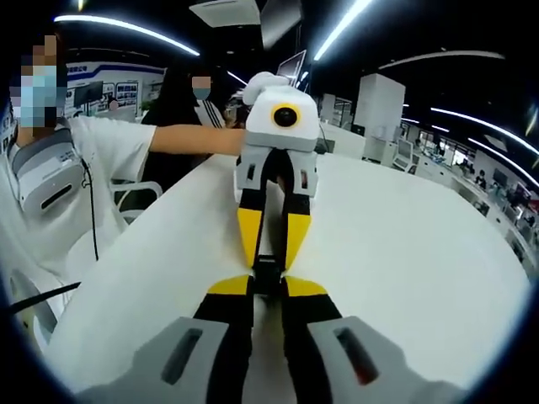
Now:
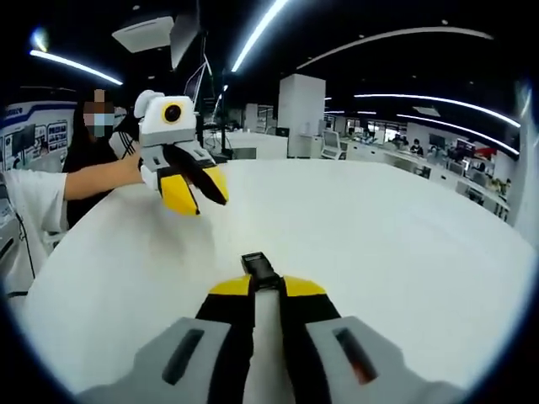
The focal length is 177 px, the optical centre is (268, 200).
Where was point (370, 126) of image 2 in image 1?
[441, 144]
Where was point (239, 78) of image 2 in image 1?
[321, 67]
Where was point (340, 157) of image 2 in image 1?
[410, 170]
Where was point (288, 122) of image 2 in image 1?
[365, 121]
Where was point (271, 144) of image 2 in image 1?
[347, 140]
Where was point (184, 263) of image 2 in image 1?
[331, 251]
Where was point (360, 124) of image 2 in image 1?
[432, 139]
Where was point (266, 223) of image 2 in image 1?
[383, 227]
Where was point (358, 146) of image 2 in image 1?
[428, 163]
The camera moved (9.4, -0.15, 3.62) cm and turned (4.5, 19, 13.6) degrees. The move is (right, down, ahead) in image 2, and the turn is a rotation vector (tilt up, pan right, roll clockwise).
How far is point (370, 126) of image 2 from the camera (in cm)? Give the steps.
Same point in image 1: (441, 144)
Lens distortion: too large to triangulate
Depth ≈ 483.2 cm
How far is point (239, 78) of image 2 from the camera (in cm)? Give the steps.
Same point in image 1: (321, 67)
Lens distortion: too large to triangulate
Depth ≈ 455.6 cm
